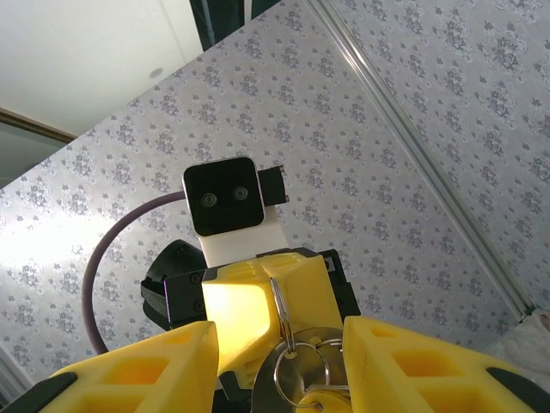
The distance from the key @ (320,401) to the spot at (473,37) is 58.7 centimeters.
The nearer to the camera, of the key @ (320,401) and the spot at (404,180), is the key @ (320,401).
In this image, the depth of the spot at (20,137) is roughly 245.0 centimeters.
